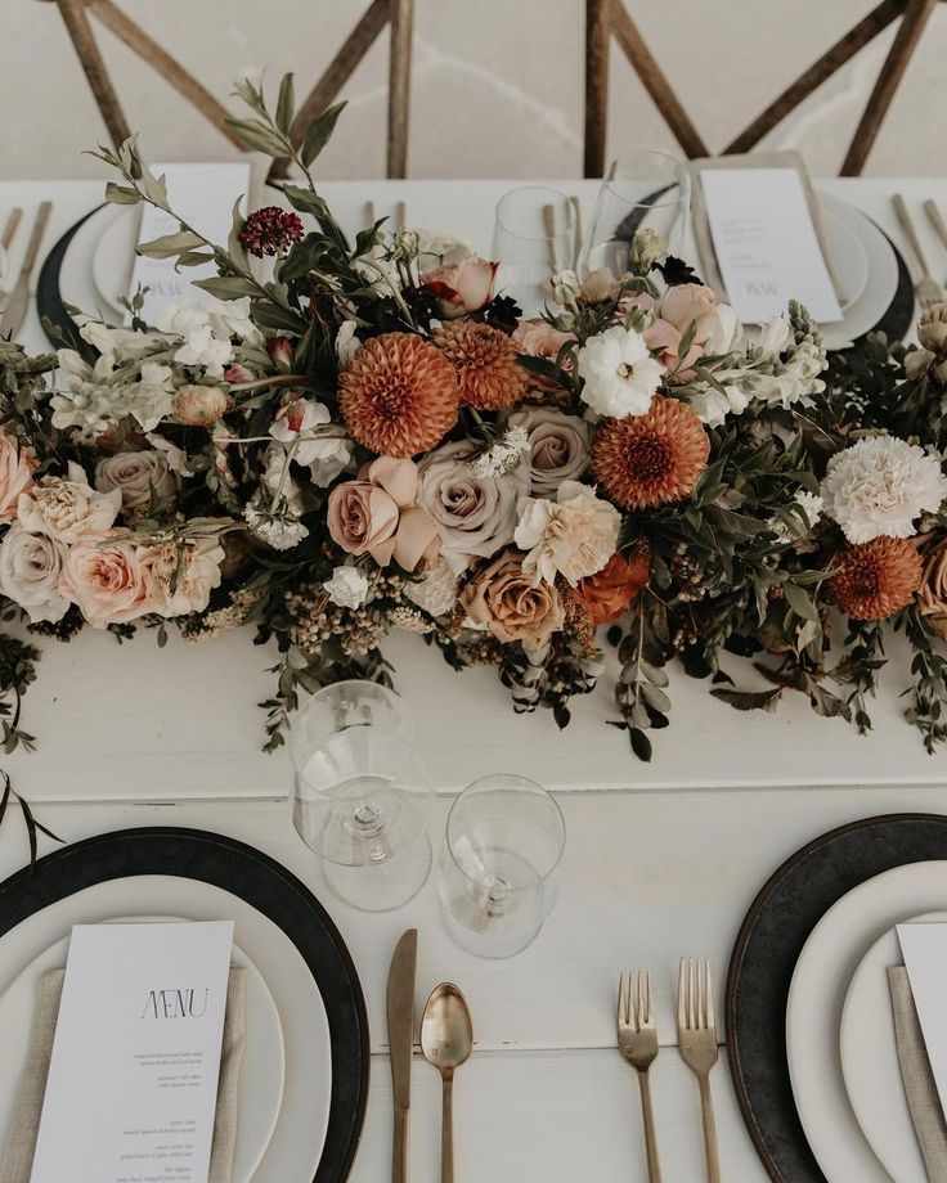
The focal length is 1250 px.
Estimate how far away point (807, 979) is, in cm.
97.7
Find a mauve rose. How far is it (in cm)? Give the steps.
Location: (470, 504)
Edge pixels: (441, 446), (494, 553)
Size in pixels = sqrt((494 - 441)^2 + (553 - 446)^2) = 119 px
True size: about 9.1 cm
Distance from the camera = focal length * true size / size in pixels = 1250 * 9.1 / 119 = 95.6 cm
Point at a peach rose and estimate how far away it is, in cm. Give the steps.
Location: (384, 516)
Edge pixels: (350, 481), (427, 562)
Size in pixels = sqrt((427 - 350)^2 + (562 - 481)^2) = 112 px
True size: about 8.5 cm
Distance from the camera = focal length * true size / size in pixels = 1250 * 8.5 / 112 = 94.9 cm
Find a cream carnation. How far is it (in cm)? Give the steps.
Location: (566, 534)
Edge pixels: (523, 561), (614, 507)
Size in pixels = sqrt((614 - 523)^2 + (561 - 507)^2) = 106 px
True size: about 8.0 cm
Distance from the camera = focal length * true size / size in pixels = 1250 * 8.0 / 106 = 94.3 cm
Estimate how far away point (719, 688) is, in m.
1.16
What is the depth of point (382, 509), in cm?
94.2
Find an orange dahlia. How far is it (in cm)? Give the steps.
Location: (398, 395)
Edge pixels: (384, 333), (413, 454)
Size in pixels = sqrt((413 - 384)^2 + (454 - 333)^2) = 124 px
True size: about 8.9 cm
Distance from the camera = focal length * true size / size in pixels = 1250 * 8.9 / 124 = 89.7 cm
